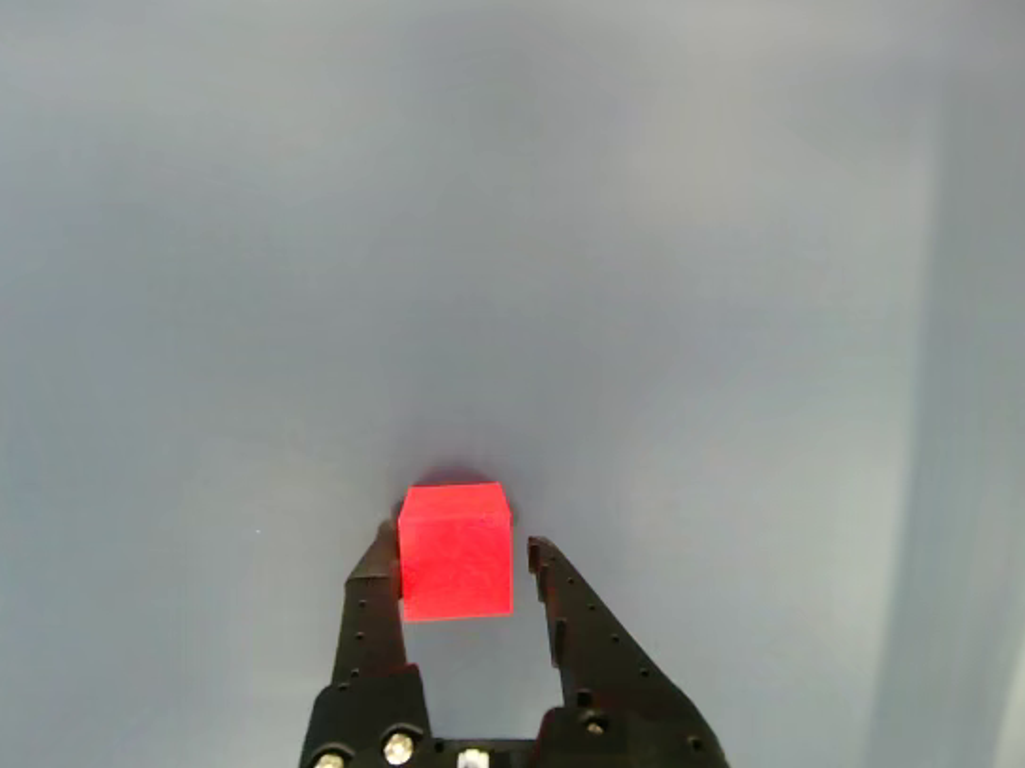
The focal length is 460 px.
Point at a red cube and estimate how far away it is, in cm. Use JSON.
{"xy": [457, 540], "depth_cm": 13.0}
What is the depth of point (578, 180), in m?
0.144
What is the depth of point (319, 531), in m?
0.150
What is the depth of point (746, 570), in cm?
16.5
